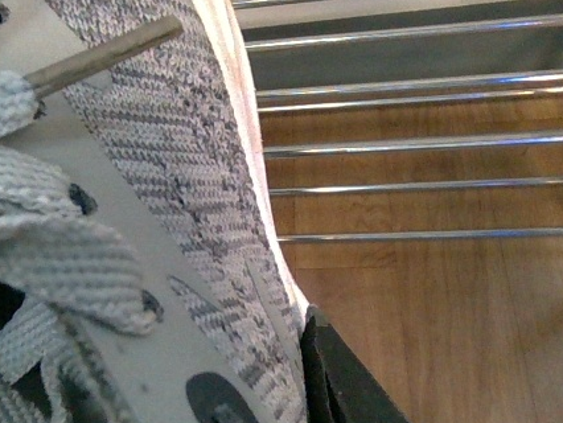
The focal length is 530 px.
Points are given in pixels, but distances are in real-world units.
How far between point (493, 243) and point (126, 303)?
1.924ft

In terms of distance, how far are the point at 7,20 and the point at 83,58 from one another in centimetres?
1.1

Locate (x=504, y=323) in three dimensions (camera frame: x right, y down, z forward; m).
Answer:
(0.225, 0.113, 0.552)

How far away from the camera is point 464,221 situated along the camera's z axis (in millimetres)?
597

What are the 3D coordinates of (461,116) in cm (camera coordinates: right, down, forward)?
(20.4, -10.8, 61.8)

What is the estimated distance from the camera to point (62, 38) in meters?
0.072

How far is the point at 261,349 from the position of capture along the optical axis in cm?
7.7

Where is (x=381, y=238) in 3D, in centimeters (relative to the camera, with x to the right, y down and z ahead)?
(10.9, 3.0, 59.1)

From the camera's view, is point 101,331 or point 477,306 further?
point 477,306

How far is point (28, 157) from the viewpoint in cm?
6.1

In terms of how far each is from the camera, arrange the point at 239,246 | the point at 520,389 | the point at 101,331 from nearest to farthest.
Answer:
the point at 101,331 → the point at 239,246 → the point at 520,389

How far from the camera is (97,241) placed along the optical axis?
0.060 metres

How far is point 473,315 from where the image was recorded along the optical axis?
0.558 meters

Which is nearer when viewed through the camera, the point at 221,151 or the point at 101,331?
the point at 101,331

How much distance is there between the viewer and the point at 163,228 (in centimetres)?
7.2

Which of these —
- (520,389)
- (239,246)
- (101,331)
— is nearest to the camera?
(101,331)

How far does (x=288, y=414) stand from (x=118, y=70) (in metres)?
0.055

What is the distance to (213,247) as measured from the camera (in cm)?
7.8

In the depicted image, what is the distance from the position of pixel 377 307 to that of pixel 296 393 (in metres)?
0.507

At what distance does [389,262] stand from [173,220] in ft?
1.757

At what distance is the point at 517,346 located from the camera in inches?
21.30

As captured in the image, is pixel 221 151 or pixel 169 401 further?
pixel 221 151

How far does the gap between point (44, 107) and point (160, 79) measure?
0.068 ft
